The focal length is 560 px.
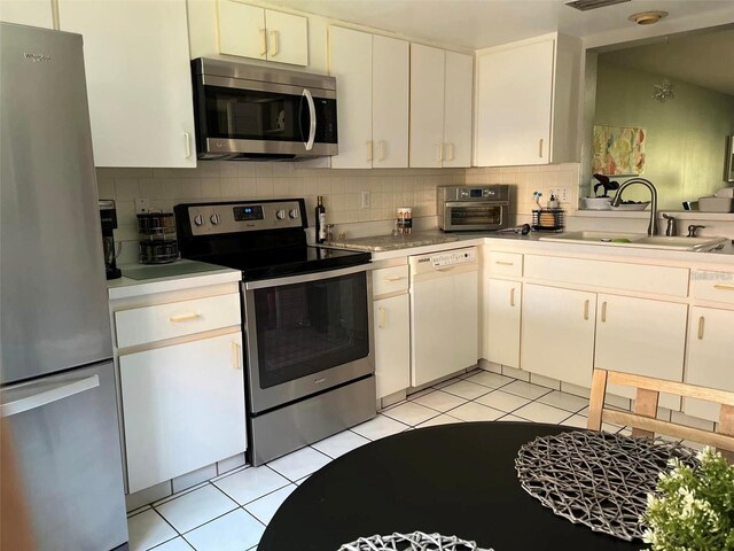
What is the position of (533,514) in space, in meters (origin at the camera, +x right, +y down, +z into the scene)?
(0.29, 0.41, 0.97)

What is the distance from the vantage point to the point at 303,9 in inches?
114

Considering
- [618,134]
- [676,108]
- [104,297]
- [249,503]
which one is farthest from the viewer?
[676,108]

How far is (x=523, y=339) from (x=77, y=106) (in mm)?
2741

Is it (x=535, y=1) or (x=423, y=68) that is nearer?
(x=535, y=1)

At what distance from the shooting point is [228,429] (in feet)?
8.17

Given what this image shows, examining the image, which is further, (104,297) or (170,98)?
(170,98)

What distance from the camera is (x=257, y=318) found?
2506 millimetres

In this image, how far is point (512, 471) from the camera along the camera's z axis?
1.10 meters

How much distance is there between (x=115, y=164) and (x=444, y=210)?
2.22 metres

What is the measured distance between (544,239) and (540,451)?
2364mm

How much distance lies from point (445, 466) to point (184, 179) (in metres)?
2.22

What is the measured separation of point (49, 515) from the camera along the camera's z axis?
177cm

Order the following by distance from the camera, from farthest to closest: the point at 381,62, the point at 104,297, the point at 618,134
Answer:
the point at 618,134
the point at 381,62
the point at 104,297

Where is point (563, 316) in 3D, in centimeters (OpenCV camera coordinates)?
(115, 24, 330)

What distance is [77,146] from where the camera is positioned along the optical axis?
1.75 metres

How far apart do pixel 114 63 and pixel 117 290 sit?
934 mm

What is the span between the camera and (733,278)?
266 cm

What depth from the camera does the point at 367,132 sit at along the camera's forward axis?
326 centimetres

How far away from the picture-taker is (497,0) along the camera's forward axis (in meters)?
2.83

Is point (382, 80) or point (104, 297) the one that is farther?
point (382, 80)

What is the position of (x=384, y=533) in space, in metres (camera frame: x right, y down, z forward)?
(0.03, 0.43, 0.93)

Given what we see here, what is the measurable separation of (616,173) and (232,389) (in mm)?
3292
